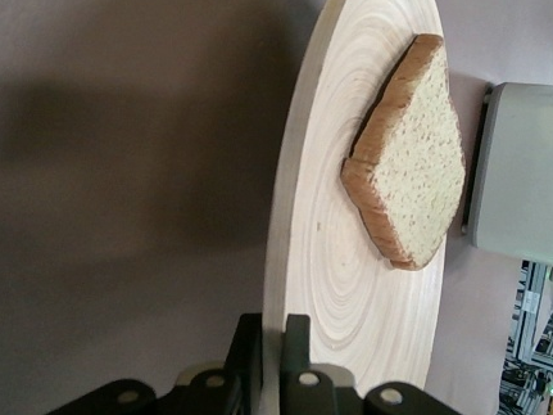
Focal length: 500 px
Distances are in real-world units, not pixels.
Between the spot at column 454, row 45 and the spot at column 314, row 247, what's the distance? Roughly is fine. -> 444 mm.
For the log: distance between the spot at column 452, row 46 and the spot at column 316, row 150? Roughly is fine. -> 427 mm.
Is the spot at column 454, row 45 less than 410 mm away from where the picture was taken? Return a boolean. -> False
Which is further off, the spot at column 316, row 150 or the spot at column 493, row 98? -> The spot at column 493, row 98.
